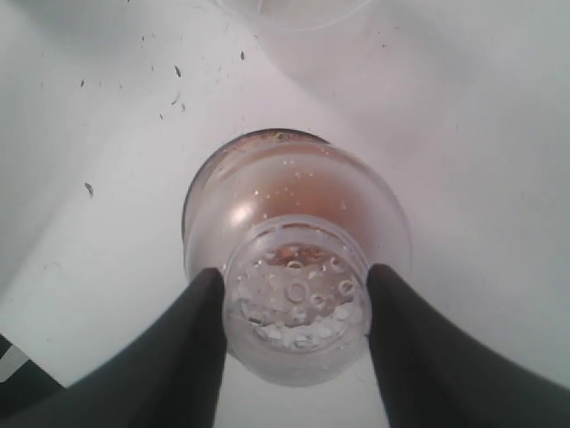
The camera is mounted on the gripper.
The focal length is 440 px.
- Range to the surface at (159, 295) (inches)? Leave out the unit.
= 14.0
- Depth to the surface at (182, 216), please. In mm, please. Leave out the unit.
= 352
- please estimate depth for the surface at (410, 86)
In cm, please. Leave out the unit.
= 32.8
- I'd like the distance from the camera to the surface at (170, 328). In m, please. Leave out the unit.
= 0.093
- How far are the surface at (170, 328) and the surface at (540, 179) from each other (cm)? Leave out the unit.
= 31.2
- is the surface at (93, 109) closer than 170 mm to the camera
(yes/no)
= No.
